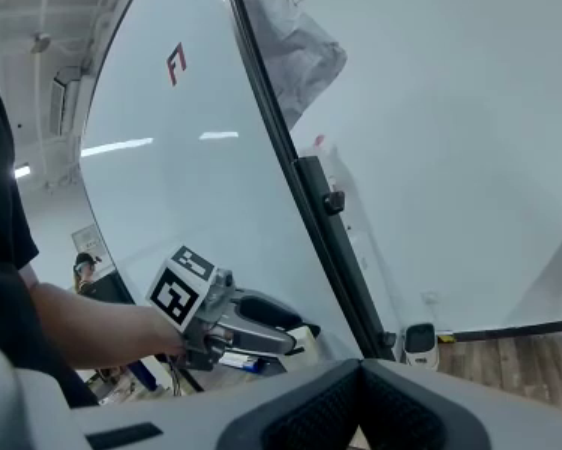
Tell me which of the spot at pixel column 514, row 98 and the spot at pixel column 517, row 258 sits nearer to the lens.
The spot at pixel column 514, row 98
Estimate the distance from the camera to the spot at pixel column 499, row 353. Roughly is fine.
72 centimetres
Does the spot at pixel column 471, row 227 appear closer to the camera than the spot at pixel column 400, row 348 in this picture? Yes or no?
Yes
Find the depth of the spot at pixel column 535, row 303. Roughly is fine.
64 centimetres
What distance is the spot at pixel column 514, row 317 from the camera at? Roughly is fine.
73 centimetres
